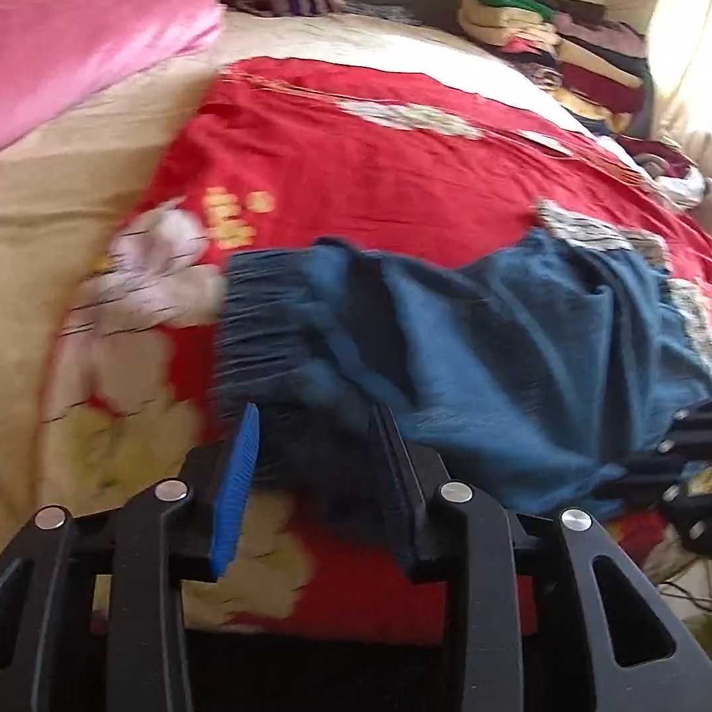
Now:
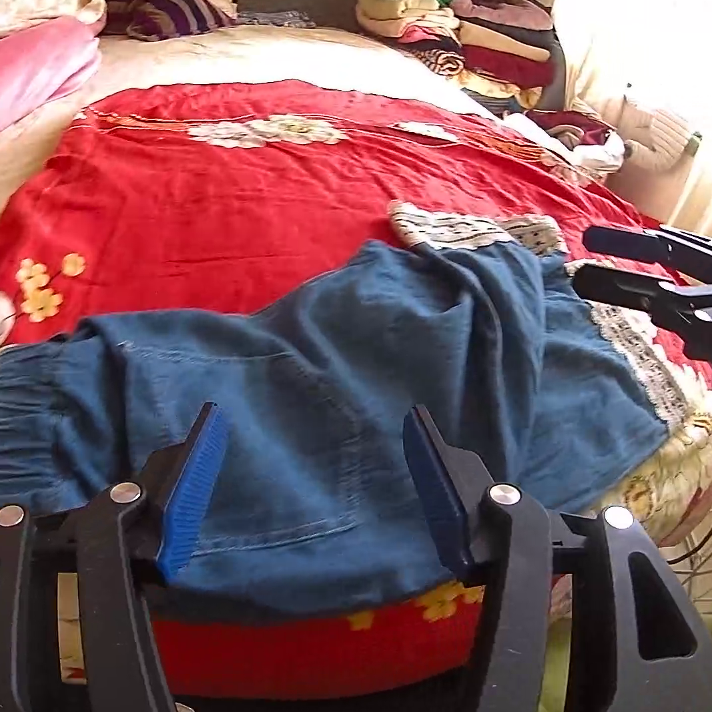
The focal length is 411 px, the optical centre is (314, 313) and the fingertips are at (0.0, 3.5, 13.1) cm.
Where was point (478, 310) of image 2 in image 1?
[616, 301]
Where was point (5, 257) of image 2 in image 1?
[190, 182]
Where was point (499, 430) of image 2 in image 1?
[629, 404]
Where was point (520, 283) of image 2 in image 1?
[640, 287]
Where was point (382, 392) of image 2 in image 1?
[557, 349]
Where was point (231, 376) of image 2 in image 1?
[442, 316]
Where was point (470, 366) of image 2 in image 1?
[611, 345]
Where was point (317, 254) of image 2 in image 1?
[482, 234]
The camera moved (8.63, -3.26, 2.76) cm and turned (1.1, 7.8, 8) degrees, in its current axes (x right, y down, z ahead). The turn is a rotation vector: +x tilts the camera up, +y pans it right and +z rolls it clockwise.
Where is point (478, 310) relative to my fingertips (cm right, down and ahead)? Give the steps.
In image 1: (616, 301)
Lens distortion: too large to triangulate
Depth by eye ≈ 25.3 cm
Right of the camera ≈ 10.7 cm
Down from the camera ≈ -0.2 cm
Offset = (right, down, depth) - fingertips = (10.7, -0.2, 25.3) - (0.0, 3.5, 13.1) = (10.7, -3.7, 12.2) cm
Is that point where the fingertips would close? no
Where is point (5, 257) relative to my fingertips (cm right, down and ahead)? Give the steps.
In image 1: (190, 182)
Lens distortion: too large to triangulate
Depth by eye ≈ 23.2 cm
Right of the camera ≈ -22.3 cm
Down from the camera ≈ -4.0 cm
Offset = (right, down, depth) - fingertips = (-22.3, -4.0, 23.2) - (0.0, 3.5, 13.1) = (-22.3, -7.5, 10.1) cm
Is that point where the fingertips would close? no
